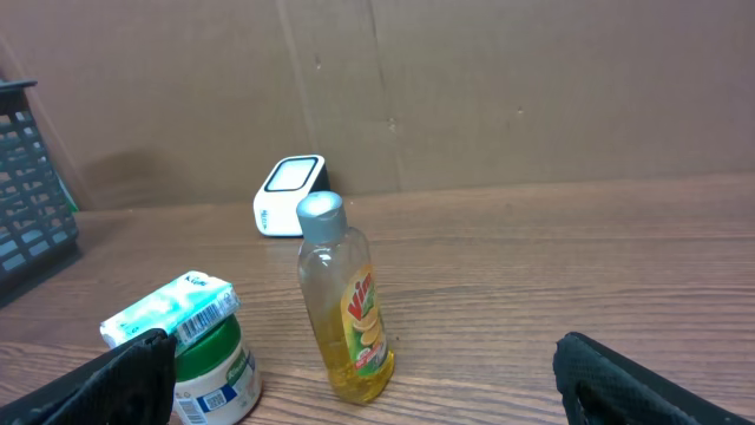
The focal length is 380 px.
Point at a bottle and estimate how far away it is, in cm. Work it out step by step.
Position in the image: (336, 279)
Edge pixels: (307, 305), (374, 289)
Apparent size = sqrt((374 - 307)^2 + (305 - 289)^2) = 69 px
Actual size ≈ 4.8 cm
Depth = focal length * actual size / apparent size = 380 * 4.8 / 69 = 26.4 cm
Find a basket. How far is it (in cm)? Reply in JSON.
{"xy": [38, 224], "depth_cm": 57.1}
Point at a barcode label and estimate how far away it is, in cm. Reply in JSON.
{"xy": [186, 409], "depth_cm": 27.7}
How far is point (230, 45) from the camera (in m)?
0.620
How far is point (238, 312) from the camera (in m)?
0.428
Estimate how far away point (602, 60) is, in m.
0.493
